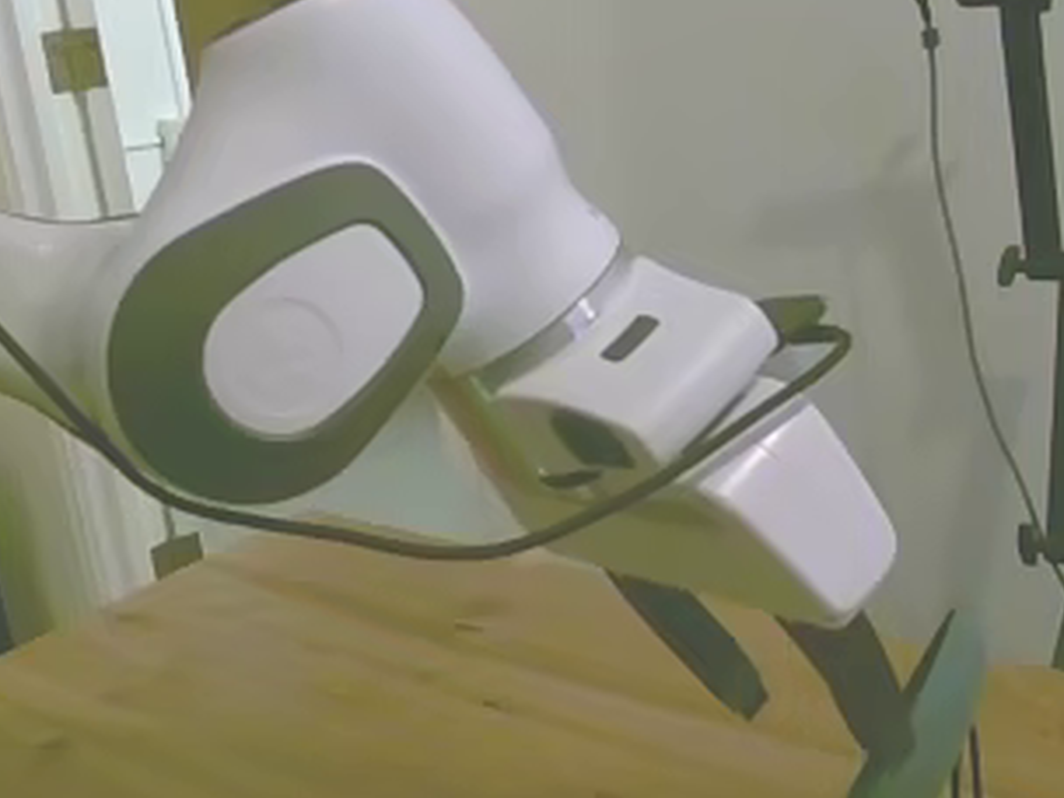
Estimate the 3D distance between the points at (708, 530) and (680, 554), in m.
0.035
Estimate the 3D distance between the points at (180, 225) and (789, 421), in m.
0.195
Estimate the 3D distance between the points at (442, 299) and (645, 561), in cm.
15.8
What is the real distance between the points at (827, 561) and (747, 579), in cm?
4.1
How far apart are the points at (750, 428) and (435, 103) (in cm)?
14.1
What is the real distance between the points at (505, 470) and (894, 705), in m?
0.171
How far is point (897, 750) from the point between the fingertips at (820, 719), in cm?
4.8
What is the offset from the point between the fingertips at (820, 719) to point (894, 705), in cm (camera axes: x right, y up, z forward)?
1.6, 1.8, -4.9
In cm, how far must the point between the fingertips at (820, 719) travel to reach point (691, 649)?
5.9
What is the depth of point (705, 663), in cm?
57.8
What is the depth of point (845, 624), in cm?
48.5
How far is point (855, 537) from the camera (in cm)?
43.3
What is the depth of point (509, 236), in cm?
44.1
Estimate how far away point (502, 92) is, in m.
0.443
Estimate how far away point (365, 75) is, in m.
0.418
